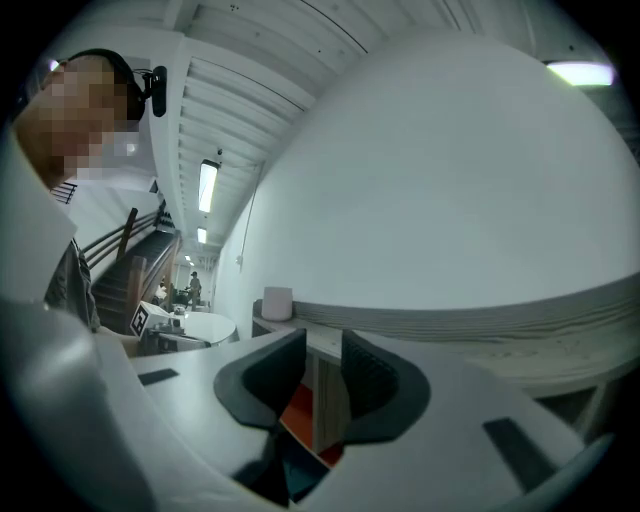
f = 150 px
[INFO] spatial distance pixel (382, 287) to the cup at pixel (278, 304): 27 centimetres
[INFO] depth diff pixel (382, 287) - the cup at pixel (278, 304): -10 centimetres
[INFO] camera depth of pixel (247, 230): 142 centimetres
